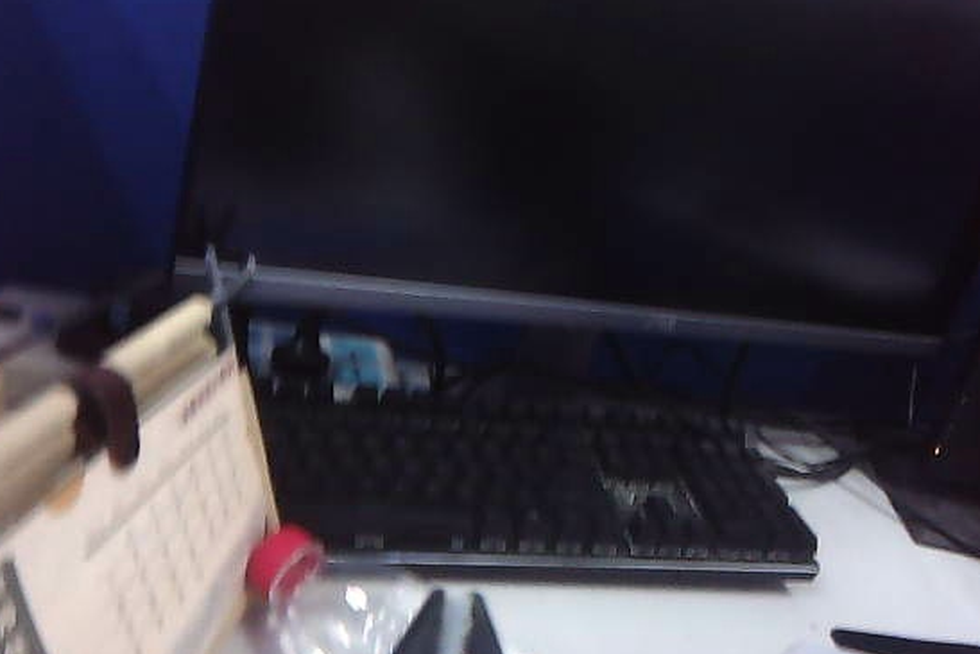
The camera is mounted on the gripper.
Q: How far are the fingers' ends from the keyboard at pixel (538, 473)?
A: roughly 17 inches
